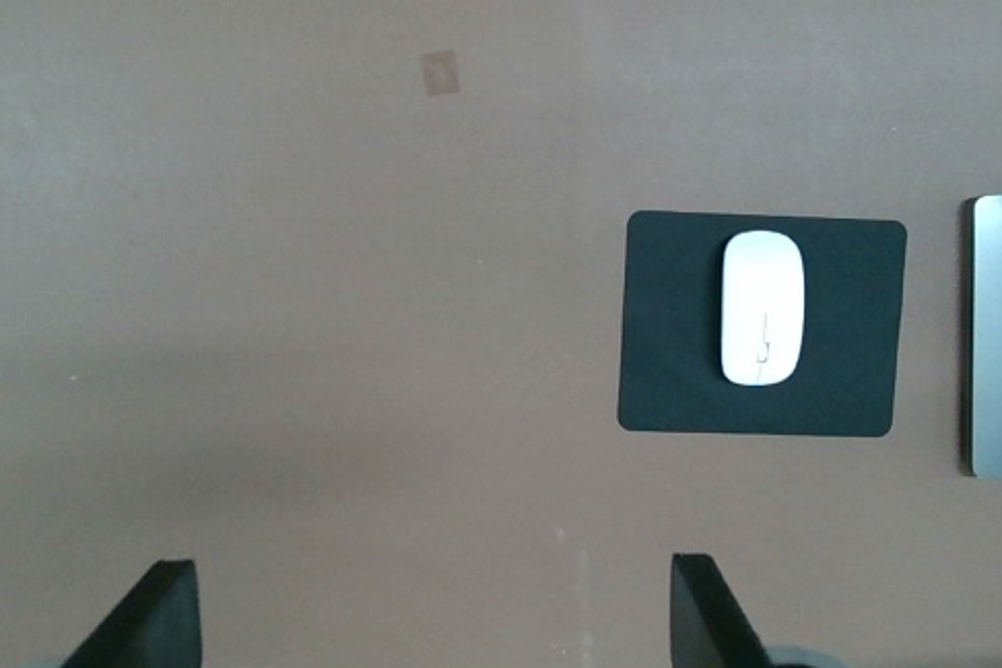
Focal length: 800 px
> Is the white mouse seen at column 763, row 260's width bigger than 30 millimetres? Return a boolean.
true
